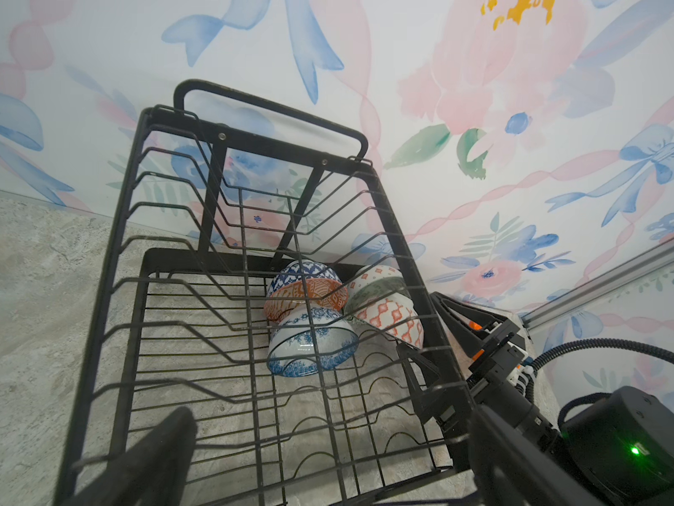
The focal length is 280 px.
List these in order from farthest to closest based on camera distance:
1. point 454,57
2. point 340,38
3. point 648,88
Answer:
point 648,88 > point 454,57 > point 340,38

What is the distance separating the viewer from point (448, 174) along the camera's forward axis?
0.418 metres

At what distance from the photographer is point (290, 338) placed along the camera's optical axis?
0.332 metres

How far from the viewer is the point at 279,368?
1.128 feet

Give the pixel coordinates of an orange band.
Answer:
(304, 285)

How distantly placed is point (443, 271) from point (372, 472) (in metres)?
0.376

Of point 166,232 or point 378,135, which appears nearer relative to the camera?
point 378,135

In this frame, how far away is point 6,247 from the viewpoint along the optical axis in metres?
0.328

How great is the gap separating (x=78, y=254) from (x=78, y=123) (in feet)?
0.488

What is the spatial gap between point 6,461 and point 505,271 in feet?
2.510

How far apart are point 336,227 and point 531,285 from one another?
50.1 cm

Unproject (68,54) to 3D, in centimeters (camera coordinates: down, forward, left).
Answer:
(-18.0, 27.4, 26.0)

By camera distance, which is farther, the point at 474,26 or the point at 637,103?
the point at 637,103

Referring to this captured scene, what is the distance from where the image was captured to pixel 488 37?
0.296 m

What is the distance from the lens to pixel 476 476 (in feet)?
0.295

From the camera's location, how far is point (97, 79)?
0.291m

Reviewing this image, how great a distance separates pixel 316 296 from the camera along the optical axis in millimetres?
353

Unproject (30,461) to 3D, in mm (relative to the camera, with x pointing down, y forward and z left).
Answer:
(176, 246, 278)
